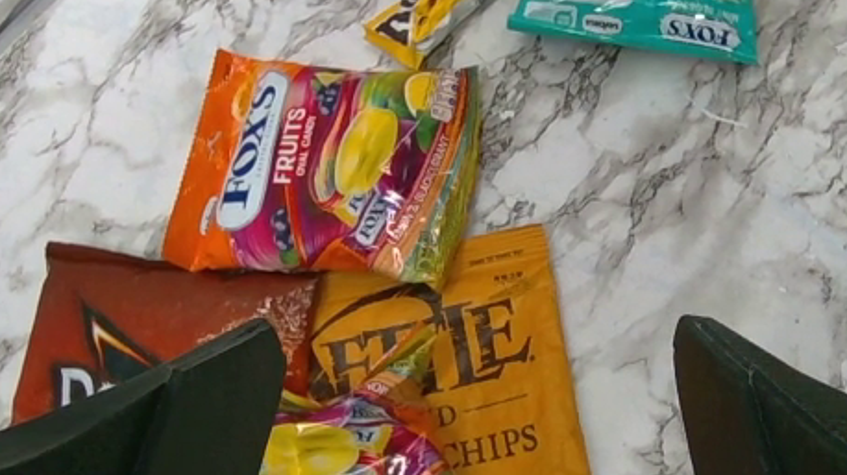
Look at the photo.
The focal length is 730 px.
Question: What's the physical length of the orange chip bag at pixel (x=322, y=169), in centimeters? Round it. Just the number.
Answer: 17

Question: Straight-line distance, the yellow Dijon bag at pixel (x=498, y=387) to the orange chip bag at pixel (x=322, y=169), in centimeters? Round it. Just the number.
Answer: 15

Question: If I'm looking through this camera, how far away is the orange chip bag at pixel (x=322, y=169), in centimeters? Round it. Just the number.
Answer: 39

